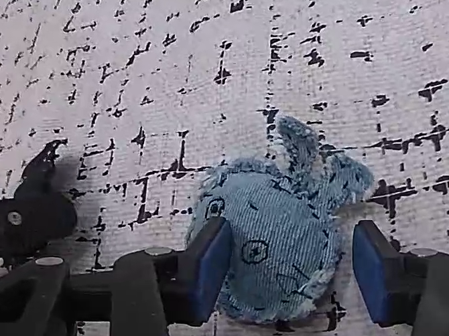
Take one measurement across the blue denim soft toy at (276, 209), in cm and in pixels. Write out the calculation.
Actual size ~ 6.6 cm
Edges: (231, 316), (310, 129)
Size in the image = sqrt((310 - 231)**2 + (316 - 129)**2) = 203 px
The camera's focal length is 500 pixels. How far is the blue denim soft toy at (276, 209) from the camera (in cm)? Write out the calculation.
Distance = focal length * actual size / size in the image = 500 * 6.6 / 203 = 16.3 cm
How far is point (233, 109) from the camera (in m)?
0.21
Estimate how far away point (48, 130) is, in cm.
25.7
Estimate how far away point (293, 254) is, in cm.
15.0
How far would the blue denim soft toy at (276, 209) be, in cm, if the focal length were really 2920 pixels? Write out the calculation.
Distance = focal length * actual size / size in the image = 2920 * 6.6 / 203 = 94.9 cm
